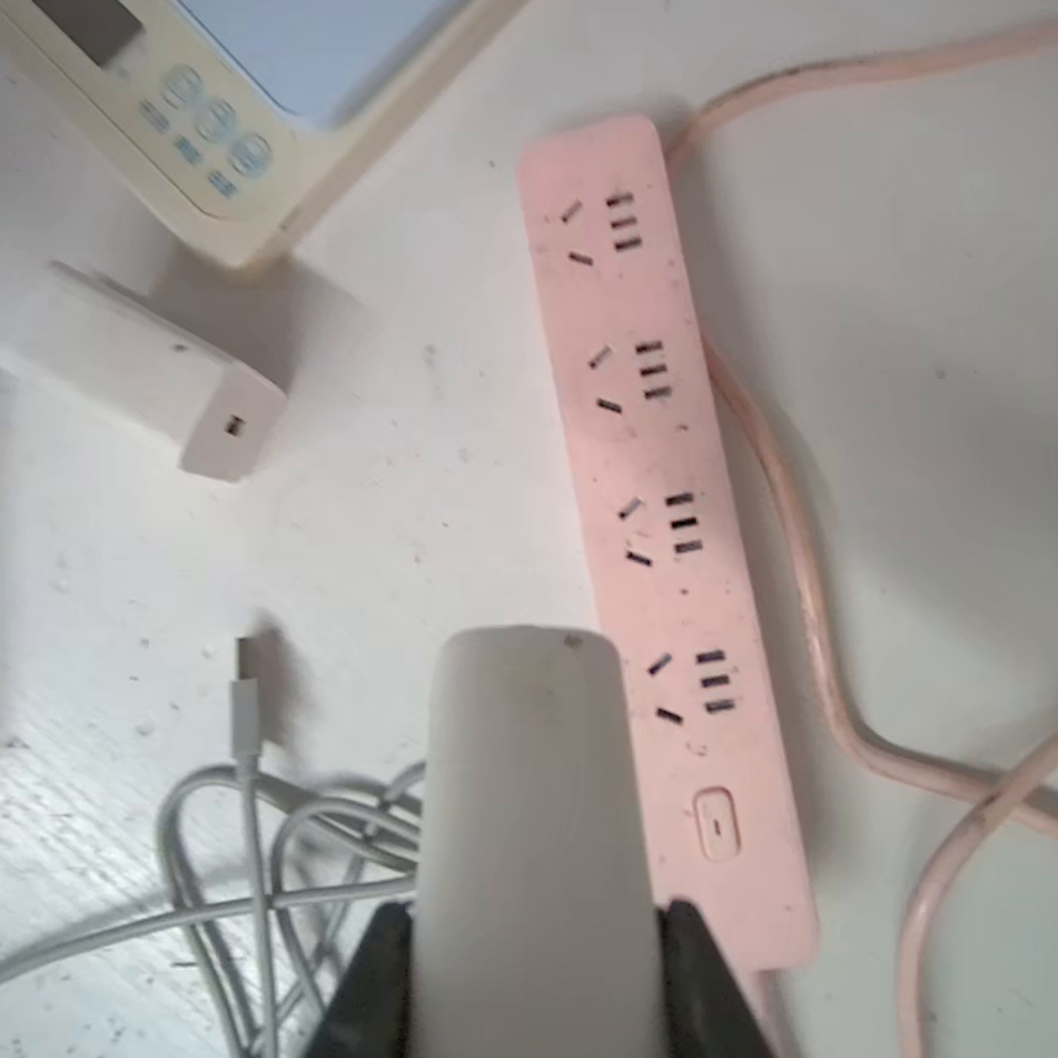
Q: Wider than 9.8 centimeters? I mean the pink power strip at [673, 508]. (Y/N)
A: N
